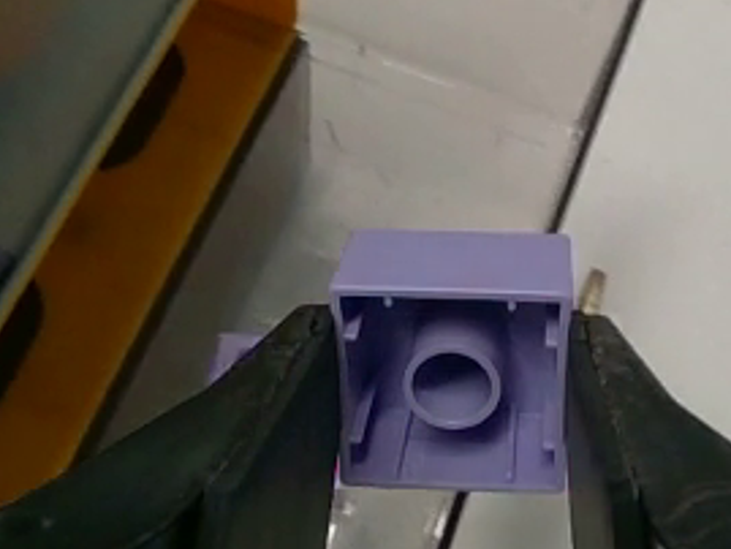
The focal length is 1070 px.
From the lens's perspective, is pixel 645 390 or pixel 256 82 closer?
pixel 645 390

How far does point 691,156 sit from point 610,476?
12.44 inches

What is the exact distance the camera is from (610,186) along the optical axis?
38.0cm

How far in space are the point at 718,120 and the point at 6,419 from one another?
27.3 cm

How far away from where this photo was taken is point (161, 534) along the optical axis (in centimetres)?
7.5

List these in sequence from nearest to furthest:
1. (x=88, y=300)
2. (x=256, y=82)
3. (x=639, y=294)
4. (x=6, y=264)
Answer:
(x=6, y=264) < (x=88, y=300) < (x=256, y=82) < (x=639, y=294)

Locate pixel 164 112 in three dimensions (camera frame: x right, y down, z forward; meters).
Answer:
(-0.052, -0.043, 0.288)

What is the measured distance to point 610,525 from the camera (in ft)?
0.31

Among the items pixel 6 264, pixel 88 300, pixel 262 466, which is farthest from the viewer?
pixel 88 300

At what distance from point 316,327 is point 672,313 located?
9.79 inches

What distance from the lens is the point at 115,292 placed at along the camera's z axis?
0.27m

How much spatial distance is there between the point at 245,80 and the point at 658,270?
162 millimetres

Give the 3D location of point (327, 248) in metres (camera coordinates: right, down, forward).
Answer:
(-0.012, -0.009, 0.367)

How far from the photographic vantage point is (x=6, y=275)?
188mm

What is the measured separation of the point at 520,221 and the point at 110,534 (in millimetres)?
308

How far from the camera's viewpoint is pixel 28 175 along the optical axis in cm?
18.3

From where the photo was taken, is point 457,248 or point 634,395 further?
point 457,248

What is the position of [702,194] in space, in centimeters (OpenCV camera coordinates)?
(12.4, -2.9, 38.0)

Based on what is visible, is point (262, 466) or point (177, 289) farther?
point (177, 289)

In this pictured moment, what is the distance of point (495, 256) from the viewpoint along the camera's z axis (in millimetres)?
145

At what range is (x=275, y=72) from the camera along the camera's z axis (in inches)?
11.72

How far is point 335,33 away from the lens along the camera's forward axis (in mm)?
299

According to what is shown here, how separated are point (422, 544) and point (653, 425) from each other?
23.7 centimetres
